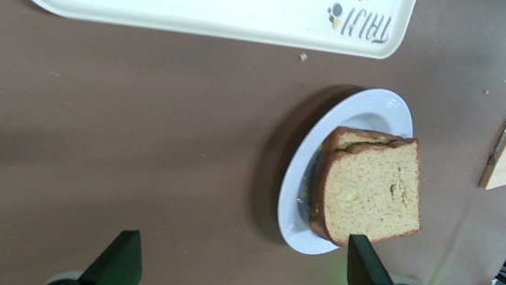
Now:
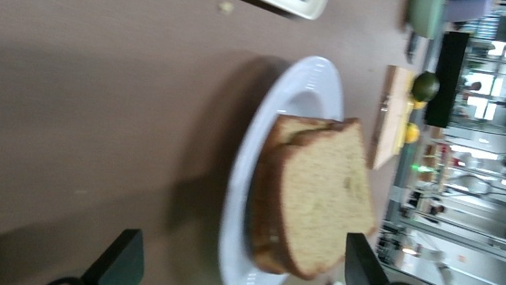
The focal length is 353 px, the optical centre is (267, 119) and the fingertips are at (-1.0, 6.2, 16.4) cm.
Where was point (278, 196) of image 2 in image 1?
[324, 183]
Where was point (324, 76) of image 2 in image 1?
[391, 102]
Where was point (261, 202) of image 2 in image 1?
[316, 186]
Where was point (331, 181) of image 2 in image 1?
[374, 183]
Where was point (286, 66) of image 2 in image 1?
[350, 94]
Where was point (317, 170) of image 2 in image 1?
[361, 173]
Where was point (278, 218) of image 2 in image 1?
[321, 198]
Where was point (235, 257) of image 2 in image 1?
[291, 217]
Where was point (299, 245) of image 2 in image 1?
[334, 220]
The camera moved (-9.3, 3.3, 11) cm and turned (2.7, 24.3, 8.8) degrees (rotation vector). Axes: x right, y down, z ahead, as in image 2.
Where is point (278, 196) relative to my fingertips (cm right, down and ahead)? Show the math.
Match in image 1: (324, 183)
Lens distortion: small
With the camera's turn undone = (324, 183) rotated by (-2.7, -24.3, -8.8) degrees = (183, 204)
Shift in x = 183 − 278 = -95 px
Pixels from centre = 183 − 267 = -84 px
Depth = (focal length × move right − pixels from centre × move ahead) ÷ shift = (353 × (-9.3) − (-84) × 11) ÷ (-95) = (-3282.9 − (-924)) ÷ (-95) = -2358.9 ÷ (-95) = 24.8 cm
Right of the camera = (x − centre x) × depth ÷ focal length = (278 − 267) × 24.8 ÷ 353 = 0.8 cm
Down from the camera = (y − centre y) × depth ÷ focal length = (196 − 119) × 24.8 ÷ 353 = 5.4 cm
Offset = (right, down, depth) − fingertips = (0.8, 5.4, 24.8) − (-1.0, 6.2, 16.4) = (1.8, -0.8, 8.4) cm
Between the fingers? no
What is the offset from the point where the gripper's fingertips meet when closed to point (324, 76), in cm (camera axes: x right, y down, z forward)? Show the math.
Match in image 1: (391, 102)
Lens distortion: small
With the camera's turn undone = (391, 102) rotated by (-2.7, -24.3, -8.8) degrees = (234, 113)
Shift in x = 234 − 324 = -90 px
Pixels from centre = 234 − 267 = -33 px
Depth = (focal length × move right − pixels from centre × move ahead) ÷ shift = (353 × (-9.3) − (-33) × 11) ÷ (-90) = (-3282.9 − (-363)) ÷ (-90) = -2919.9 ÷ (-90) = 32.4 cm
Right of the camera = (x − centre x) × depth ÷ focal length = (324 − 267) × 32.4 ÷ 353 = 5.2 cm
Down from the camera = (y − centre y) × depth ÷ focal length = (76 − 119) × 32.4 ÷ 353 = -3.9 cm
Offset = (right, down, depth) − fingertips = (5.2, -3.9, 32.4) − (-1.0, 6.2, 16.4) = (6.2, -10.1, 16.0) cm
Between the fingers? no
